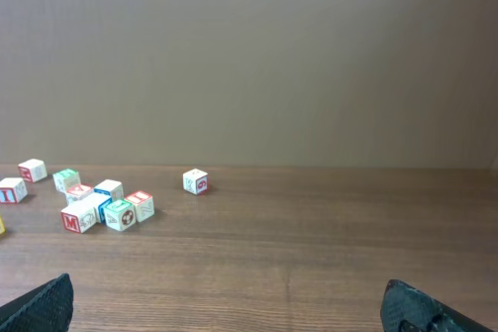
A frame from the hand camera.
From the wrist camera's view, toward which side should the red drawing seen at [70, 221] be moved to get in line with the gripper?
Right

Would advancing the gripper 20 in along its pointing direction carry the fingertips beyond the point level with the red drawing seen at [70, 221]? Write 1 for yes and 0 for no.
1

